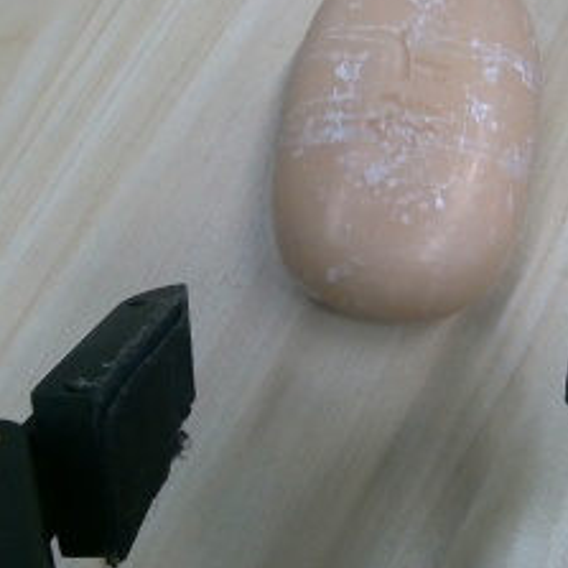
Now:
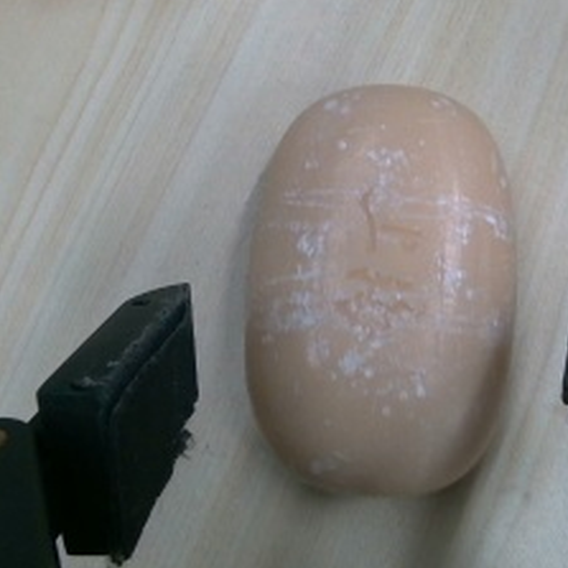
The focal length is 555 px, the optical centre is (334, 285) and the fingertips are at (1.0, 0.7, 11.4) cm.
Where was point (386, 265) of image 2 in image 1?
[417, 92]
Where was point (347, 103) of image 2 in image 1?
out of view
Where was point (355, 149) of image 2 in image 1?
out of view
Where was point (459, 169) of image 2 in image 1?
[494, 19]
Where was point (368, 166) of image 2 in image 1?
[408, 8]
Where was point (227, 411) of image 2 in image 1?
[248, 247]
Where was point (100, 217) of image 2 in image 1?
[146, 67]
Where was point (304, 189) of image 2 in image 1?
[346, 25]
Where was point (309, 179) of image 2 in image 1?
[352, 17]
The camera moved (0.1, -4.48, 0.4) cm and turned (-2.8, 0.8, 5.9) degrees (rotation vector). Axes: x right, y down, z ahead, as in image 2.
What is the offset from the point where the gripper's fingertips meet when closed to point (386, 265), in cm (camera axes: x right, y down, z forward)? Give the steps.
Same point in image 1: (417, 92)
Lens distortion: small
With the camera's turn undone = (417, 92) rotated by (2.8, -0.8, -5.9) degrees = (389, 54)
Disparity in y = 54 - 265 = -211 px
Pixels from centre = 54 - 285 = -231 px
Depth = (focal length × move down - pixels from centre × move ahead) / disparity = (555 × (-4.48) - (-231) × 0.4) / (-211) = (-2486.4 - (-92.4)) / (-211) = -2394 / (-211) = 11.3 cm
Right of the camera = (x - centre x) × depth / focal length = (386 - 334) × 11.3 / 555 = 1.1 cm
Down from the camera = (y - centre y) × depth / focal length = (265 - 285) × 11.3 / 555 = -0.4 cm
Offset = (right, down, depth) - fingertips = (1.1, -0.4, 11.3) - (1.0, 0.7, 11.4) = (0.1, -1.1, -0.1) cm
Between the fingers? maybe
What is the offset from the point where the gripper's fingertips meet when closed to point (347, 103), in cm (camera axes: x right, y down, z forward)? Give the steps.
Same point in image 1: out of view, so can't triangulate
Depth by eye ≈ 12.7 cm
Right of the camera = (x - centre x) × depth / focal length = (347 - 334) × 12.7 / 555 = 0.3 cm
Down from the camera = (y - centre y) × depth / focal length = (103 - 285) × 12.7 / 555 = -4.2 cm
Offset = (right, down, depth) - fingertips = (0.3, -4.2, 12.7) - (1.0, 0.7, 11.4) = (-0.7, -4.9, 1.3) cm
Between the fingers? no
